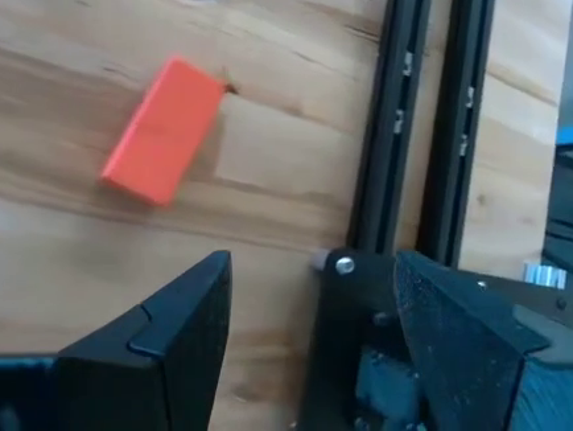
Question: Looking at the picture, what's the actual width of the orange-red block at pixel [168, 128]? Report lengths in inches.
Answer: About 1.2 inches.

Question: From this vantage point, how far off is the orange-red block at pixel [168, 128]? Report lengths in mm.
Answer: That's 186 millimeters.

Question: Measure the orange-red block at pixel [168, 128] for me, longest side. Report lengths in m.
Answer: Roughly 0.061 meters.

